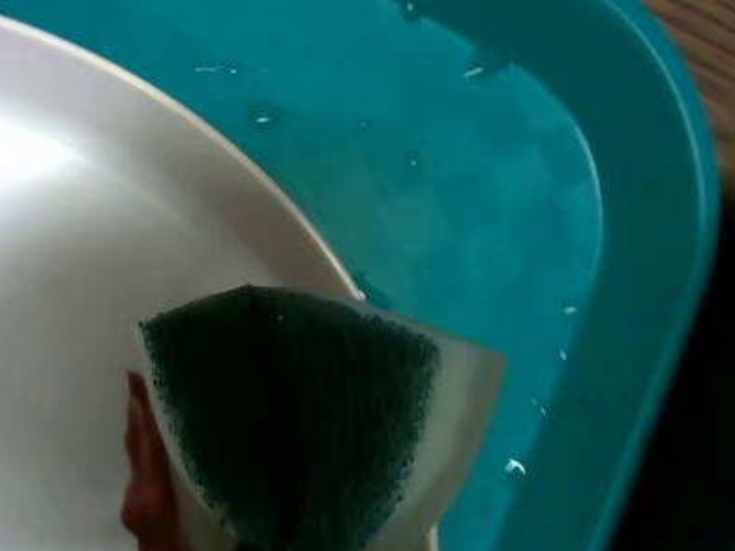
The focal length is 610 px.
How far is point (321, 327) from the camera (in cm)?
9.4
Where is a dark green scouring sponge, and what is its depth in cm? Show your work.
Position in the image: (291, 375)
Opposite edges: (231, 529), (309, 297)
Span in the image = sqrt((309 - 231)^2 + (529 - 297)^2) = 245 px
Physical span ≈ 3.7 cm
Distance = focal length * physical span / span in the image = 610 * 3.7 / 245 = 9.2 cm
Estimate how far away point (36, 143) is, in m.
0.11
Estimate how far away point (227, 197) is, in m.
0.11
